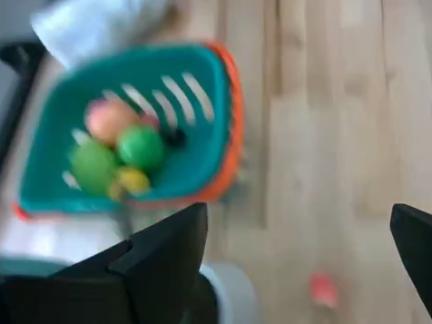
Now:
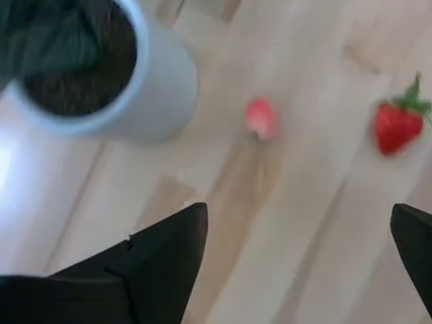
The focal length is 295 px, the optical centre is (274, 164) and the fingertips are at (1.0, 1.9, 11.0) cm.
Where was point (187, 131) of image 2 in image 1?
[260, 315]
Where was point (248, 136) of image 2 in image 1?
[321, 310]
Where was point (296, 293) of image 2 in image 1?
out of view
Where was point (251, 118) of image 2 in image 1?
[317, 294]
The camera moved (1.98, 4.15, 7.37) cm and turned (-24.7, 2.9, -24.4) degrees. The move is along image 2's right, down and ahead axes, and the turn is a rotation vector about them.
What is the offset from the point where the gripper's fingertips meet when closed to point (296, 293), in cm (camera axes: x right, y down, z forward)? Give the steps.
In image 1: out of view, so can't triangulate
Depth by eye ≈ 22.1 cm
Right of the camera = (x - centre x) * depth / focal length = (296 - 274) * 22.1 / 295 = 1.6 cm
Down from the camera = (y - centre y) * depth / focal length = (293 - 164) * 22.1 / 295 = 9.7 cm
From the fingertips = (right, down, depth) - fingertips = (1.6, 9.7, 22.1) - (1.0, 1.9, 11.0) = (0.6, 7.8, 11.1) cm
Between the fingers? no
